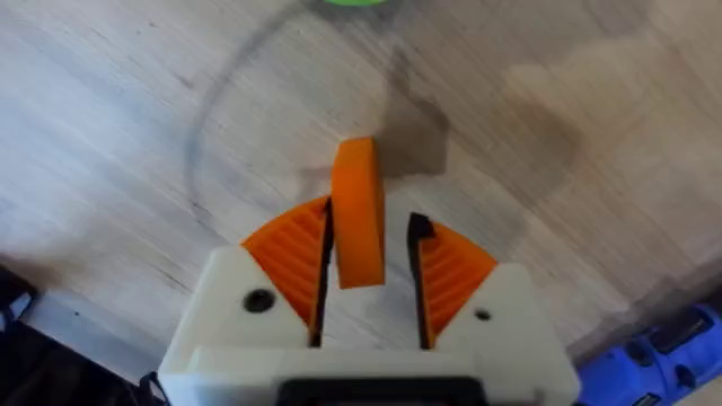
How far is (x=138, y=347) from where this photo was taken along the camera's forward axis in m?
0.32

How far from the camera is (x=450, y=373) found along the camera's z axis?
10.8 centimetres

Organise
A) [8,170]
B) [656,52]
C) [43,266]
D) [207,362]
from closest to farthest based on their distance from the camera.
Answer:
[207,362] < [656,52] < [8,170] < [43,266]

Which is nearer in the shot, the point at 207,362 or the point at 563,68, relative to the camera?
the point at 207,362

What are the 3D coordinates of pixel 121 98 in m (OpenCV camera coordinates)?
(-0.138, -0.056, 0.233)

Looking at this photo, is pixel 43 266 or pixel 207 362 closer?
pixel 207 362

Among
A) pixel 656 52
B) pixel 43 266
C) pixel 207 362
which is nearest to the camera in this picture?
pixel 207 362

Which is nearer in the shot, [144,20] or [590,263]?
[144,20]

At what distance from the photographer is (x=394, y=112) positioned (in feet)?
0.76

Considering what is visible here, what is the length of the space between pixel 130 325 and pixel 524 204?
11.44 inches

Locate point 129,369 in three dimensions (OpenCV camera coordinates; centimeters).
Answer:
(-18.7, 13.6, 32.5)

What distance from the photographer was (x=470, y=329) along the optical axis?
0.429ft

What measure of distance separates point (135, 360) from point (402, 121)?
27.6 centimetres

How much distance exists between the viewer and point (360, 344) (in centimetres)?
30.4

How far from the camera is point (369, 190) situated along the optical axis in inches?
7.38

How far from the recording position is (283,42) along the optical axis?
21.7cm

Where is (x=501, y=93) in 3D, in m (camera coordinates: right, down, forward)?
(0.073, -0.056, 0.224)

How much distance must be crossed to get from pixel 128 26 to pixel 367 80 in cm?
12.9

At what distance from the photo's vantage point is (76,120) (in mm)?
240

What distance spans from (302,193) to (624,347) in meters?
0.23

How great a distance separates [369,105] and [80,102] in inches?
6.49

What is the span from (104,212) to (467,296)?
237 millimetres

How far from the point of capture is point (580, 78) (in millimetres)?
219
